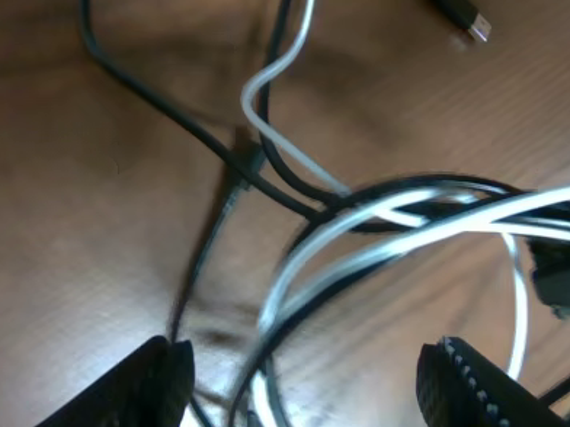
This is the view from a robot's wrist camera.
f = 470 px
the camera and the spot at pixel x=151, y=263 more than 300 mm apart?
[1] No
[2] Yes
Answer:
1
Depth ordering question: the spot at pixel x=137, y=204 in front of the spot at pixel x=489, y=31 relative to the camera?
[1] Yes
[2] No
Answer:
1
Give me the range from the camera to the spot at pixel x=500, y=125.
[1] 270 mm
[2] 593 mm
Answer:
1
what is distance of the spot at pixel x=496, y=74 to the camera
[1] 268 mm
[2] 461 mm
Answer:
1
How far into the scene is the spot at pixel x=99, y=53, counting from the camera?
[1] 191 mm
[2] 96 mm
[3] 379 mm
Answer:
1
